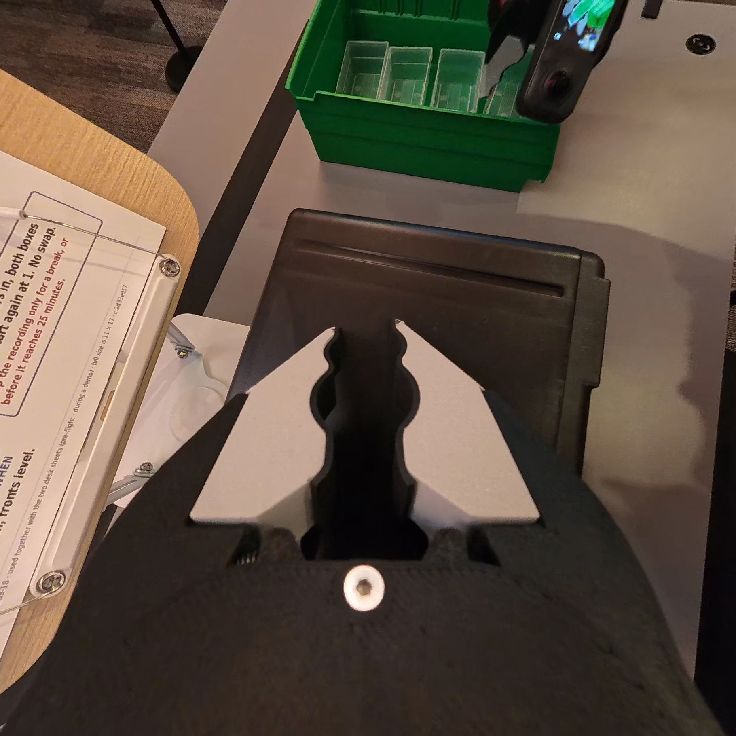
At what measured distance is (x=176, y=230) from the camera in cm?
23.5

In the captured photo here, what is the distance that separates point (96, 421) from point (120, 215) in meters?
0.134

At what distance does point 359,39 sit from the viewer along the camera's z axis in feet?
1.464

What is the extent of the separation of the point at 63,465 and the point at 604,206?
56.1 centimetres

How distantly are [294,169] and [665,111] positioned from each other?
0.482m

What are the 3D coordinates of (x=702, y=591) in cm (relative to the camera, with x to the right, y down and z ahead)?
(30.5, 20.3, 30.3)

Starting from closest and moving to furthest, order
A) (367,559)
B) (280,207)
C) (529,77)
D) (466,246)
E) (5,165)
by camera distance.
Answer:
(367,559) < (466,246) < (5,165) < (529,77) < (280,207)

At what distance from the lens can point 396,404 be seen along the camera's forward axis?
0.474 ft

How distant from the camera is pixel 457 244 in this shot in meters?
0.159

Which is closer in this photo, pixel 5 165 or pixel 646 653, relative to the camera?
pixel 646 653

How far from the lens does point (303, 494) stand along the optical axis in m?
0.068

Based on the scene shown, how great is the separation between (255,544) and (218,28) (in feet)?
2.479

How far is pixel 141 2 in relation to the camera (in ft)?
5.021

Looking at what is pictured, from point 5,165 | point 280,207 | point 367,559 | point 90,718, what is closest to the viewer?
point 90,718

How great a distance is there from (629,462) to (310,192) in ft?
1.577

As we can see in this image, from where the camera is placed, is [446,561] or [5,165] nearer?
[446,561]

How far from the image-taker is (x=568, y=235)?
38.5 cm

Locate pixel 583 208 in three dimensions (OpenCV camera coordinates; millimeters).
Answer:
(260, -193, 390)

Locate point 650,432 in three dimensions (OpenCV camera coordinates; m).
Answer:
(0.287, 0.065, 0.333)

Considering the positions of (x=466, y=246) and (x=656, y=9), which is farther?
(x=656, y=9)

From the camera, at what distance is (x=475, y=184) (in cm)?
40.5

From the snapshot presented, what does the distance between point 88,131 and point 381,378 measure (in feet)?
0.815

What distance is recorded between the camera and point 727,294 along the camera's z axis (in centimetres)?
35.5
